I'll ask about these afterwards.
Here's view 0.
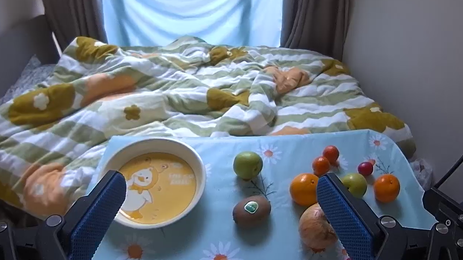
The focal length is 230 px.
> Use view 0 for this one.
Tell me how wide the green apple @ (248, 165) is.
Around 5.4 cm
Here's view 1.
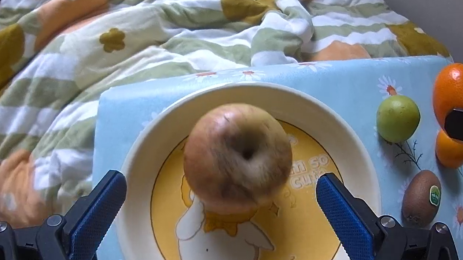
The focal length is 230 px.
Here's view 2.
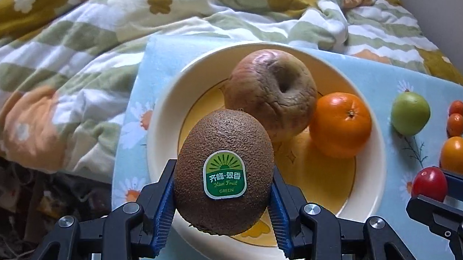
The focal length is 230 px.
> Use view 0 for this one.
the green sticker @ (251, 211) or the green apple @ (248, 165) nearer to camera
The green sticker
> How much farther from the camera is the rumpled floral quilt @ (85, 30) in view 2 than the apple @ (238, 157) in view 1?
33.3 cm
